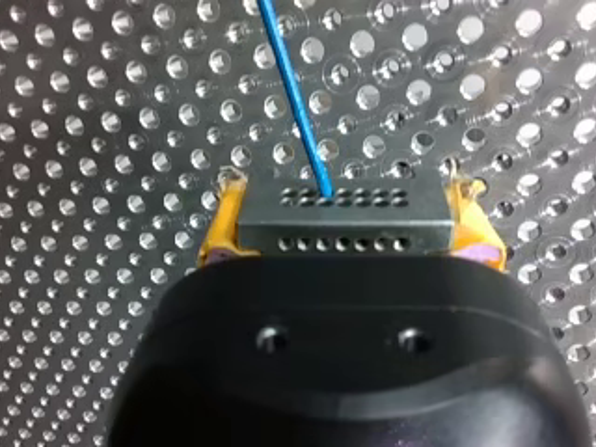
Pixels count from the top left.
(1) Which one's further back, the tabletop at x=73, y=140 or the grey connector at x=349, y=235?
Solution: My answer is the tabletop.
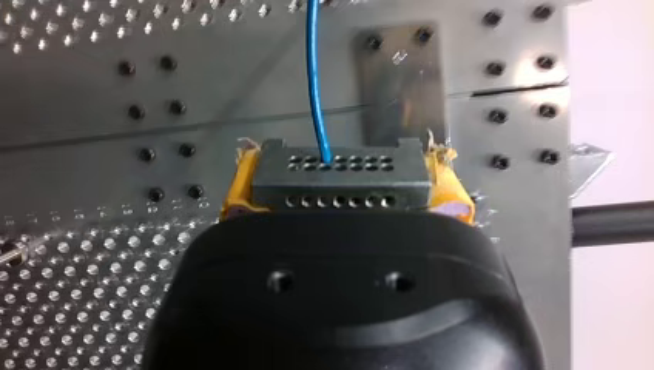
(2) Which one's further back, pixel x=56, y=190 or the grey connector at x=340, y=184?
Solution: My answer is pixel x=56, y=190.
